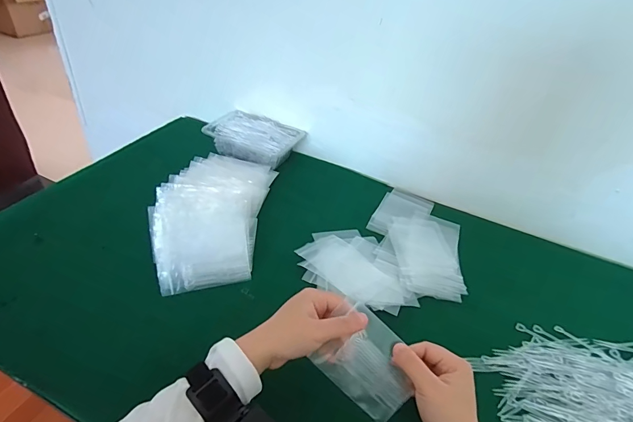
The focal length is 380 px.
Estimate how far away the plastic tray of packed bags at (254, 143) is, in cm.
78.0
